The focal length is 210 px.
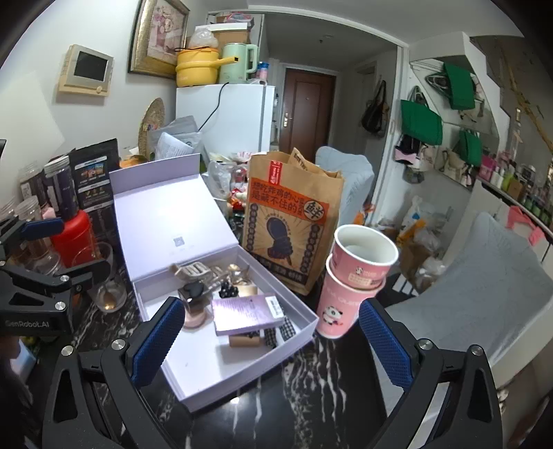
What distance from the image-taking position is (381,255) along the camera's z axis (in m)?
0.265

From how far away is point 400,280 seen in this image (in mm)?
1295

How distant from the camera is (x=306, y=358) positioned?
28.5 cm

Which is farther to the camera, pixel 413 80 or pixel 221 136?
pixel 413 80

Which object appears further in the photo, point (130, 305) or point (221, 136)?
point (221, 136)

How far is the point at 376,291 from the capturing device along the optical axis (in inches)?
9.37

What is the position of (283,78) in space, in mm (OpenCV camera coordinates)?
(201, -2737, 2953)

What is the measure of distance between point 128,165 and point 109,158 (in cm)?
25.8

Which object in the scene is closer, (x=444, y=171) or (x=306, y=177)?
(x=306, y=177)

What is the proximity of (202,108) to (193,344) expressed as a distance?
40.16 inches

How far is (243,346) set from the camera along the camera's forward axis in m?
0.290

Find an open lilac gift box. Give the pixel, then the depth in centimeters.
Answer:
[204, 363], 26.0 centimeters

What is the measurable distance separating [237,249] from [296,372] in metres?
0.258

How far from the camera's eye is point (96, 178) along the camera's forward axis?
0.340 meters

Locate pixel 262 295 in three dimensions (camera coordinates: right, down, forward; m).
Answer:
(-0.014, 0.083, 0.289)

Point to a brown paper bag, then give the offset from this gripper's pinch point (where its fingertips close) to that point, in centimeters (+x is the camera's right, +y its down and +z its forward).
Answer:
(294, 228), offset (3.5, -4.9, 22.1)

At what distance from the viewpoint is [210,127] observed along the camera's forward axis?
94.2cm

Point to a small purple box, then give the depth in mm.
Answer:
(245, 313), 261 mm

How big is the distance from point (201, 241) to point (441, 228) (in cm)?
216.4

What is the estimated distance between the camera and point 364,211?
1.918 m

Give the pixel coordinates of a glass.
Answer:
(109, 287)
